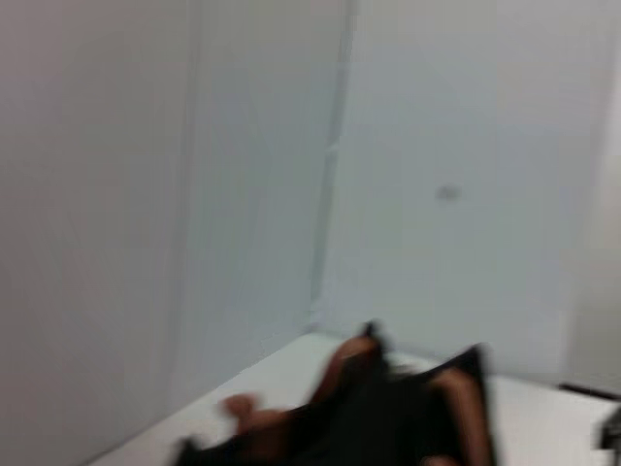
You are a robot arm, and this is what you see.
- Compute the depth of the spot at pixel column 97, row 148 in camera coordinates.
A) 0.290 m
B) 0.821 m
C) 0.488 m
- C
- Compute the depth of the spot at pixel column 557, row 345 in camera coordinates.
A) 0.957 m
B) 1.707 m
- A
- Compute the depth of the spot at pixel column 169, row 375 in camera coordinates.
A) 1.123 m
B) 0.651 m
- B
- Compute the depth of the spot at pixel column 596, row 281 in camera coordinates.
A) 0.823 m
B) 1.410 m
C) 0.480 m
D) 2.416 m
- B
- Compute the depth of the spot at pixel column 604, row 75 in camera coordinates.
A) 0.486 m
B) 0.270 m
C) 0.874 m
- C
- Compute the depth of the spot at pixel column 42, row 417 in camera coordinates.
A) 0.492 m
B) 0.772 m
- A
